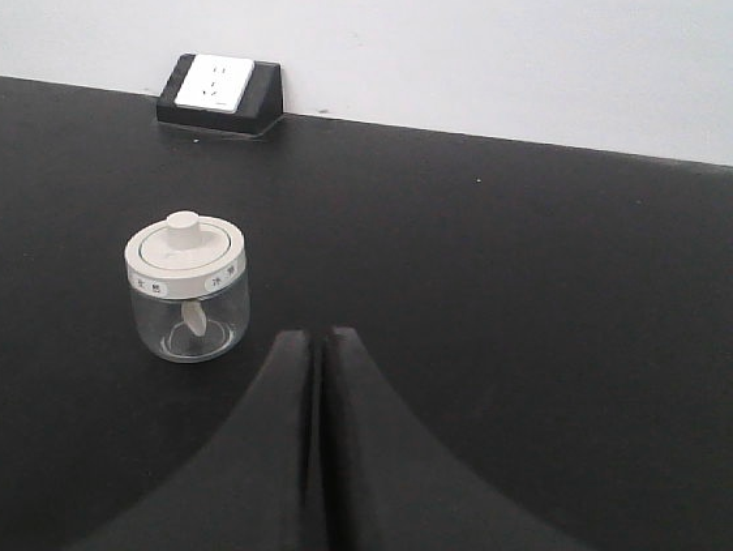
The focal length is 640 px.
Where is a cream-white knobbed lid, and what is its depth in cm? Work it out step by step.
Location: (189, 256)
Edge pixels: (125, 255), (244, 255)
Size in pixels = 244 - 125 = 119 px
True size ~ 7.9 cm
Distance from the camera = focal length * true size / size in pixels = 640 * 7.9 / 119 = 42.5 cm
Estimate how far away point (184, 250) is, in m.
0.43
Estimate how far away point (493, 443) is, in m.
0.39
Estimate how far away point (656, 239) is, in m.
0.59
